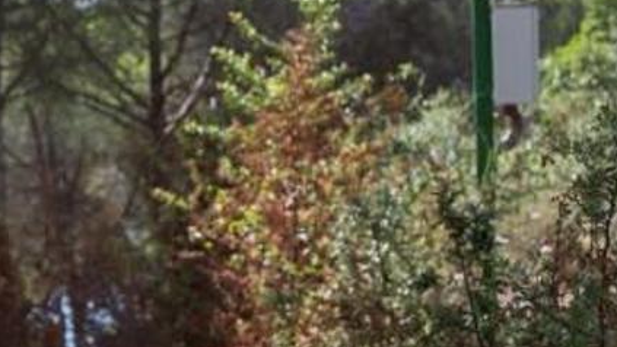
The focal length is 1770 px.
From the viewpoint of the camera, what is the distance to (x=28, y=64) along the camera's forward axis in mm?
26617

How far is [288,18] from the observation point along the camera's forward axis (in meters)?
27.1

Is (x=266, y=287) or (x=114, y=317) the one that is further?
(x=114, y=317)

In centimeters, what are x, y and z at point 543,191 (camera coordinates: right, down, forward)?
(127, 10, 958)

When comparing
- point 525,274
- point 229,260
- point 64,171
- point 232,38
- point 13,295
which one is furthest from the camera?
point 64,171

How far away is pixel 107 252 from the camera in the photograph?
1782 centimetres

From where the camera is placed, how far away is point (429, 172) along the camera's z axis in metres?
6.40

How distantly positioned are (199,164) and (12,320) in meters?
5.54

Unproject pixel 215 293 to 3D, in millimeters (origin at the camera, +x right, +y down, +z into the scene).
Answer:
(-516, 664, 9750)

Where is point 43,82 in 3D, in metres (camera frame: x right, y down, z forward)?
(-4.14, -1.42, 27.52)

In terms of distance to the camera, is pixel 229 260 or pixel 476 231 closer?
pixel 476 231

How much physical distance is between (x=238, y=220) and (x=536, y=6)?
1.69m

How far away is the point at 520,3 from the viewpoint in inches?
304

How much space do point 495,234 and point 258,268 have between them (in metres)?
2.33

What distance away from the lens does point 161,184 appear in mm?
11185

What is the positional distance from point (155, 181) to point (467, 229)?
6147 millimetres

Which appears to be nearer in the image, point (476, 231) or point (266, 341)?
point (476, 231)

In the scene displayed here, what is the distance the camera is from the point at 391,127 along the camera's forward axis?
8.74 meters

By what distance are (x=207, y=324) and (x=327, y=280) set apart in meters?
3.48

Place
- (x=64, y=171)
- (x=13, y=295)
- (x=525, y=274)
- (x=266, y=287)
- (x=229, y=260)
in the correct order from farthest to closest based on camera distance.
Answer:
1. (x=64, y=171)
2. (x=13, y=295)
3. (x=229, y=260)
4. (x=266, y=287)
5. (x=525, y=274)

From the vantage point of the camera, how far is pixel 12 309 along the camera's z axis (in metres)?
15.2

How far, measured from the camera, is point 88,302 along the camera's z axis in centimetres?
1850

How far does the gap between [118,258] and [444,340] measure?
9673mm
